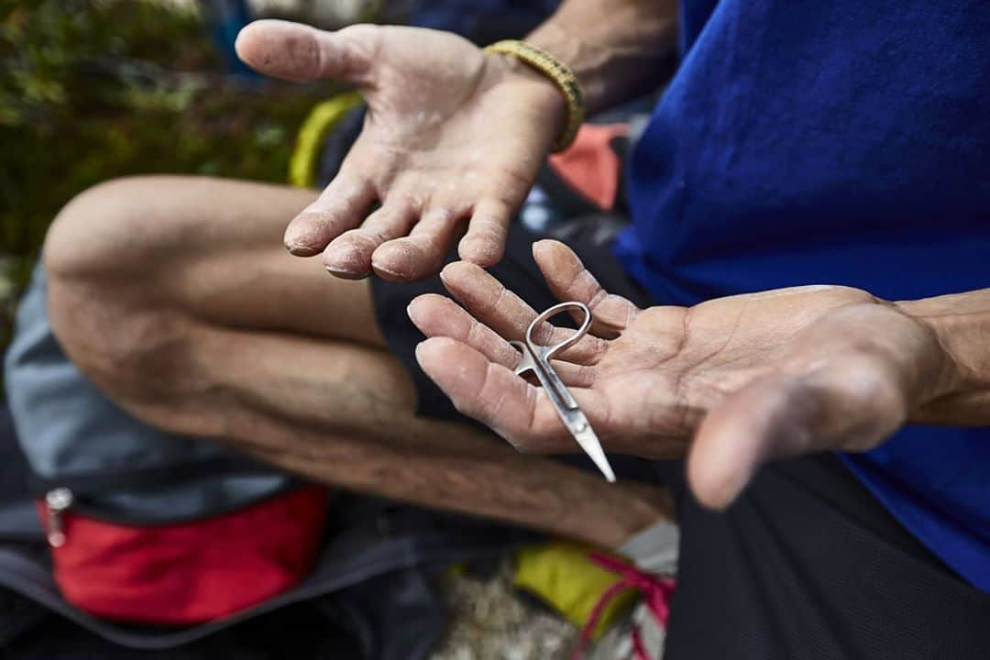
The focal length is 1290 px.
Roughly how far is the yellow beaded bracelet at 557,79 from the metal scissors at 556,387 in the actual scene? 208 mm
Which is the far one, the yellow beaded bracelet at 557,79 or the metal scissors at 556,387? The yellow beaded bracelet
